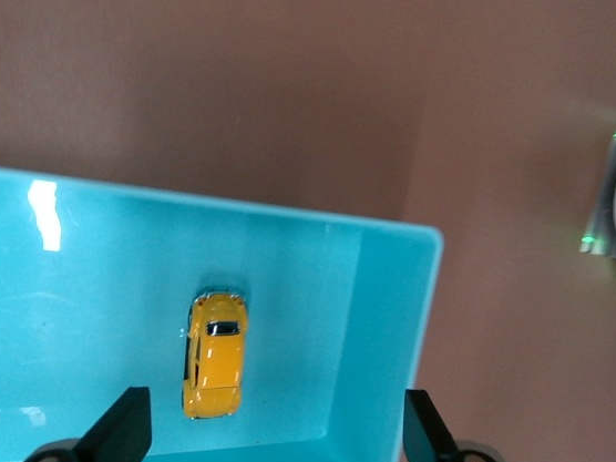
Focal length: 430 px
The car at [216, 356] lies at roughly 326 mm from the camera.
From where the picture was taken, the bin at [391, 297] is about 352 mm away.
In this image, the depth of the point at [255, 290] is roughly 371 mm.
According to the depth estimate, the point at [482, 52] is 425 mm from the camera.
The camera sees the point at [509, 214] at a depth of 471 mm.
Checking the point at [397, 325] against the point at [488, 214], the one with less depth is the point at [397, 325].
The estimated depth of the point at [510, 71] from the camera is 441 mm.
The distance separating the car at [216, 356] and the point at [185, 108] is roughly 191 mm.
